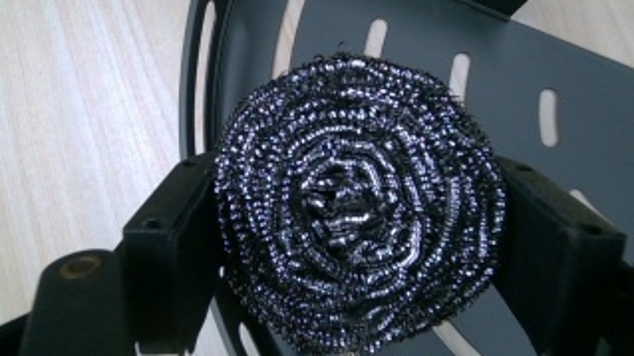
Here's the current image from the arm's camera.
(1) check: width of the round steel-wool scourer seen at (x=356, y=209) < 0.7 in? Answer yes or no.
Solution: no
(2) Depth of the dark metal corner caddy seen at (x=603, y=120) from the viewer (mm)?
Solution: It's roughly 190 mm from the lens.
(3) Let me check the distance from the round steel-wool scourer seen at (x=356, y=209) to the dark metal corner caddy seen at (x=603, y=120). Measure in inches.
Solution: It's about 7.0 in.
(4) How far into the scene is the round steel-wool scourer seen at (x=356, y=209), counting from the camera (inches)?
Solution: Maybe 2.5 in.
